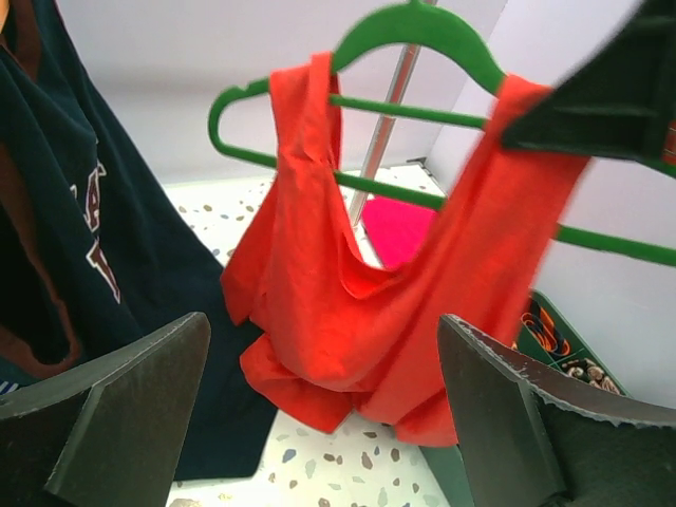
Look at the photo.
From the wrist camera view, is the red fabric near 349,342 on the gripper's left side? no
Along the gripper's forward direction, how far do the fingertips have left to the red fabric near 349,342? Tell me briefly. The red fabric near 349,342 is 11 cm ahead.
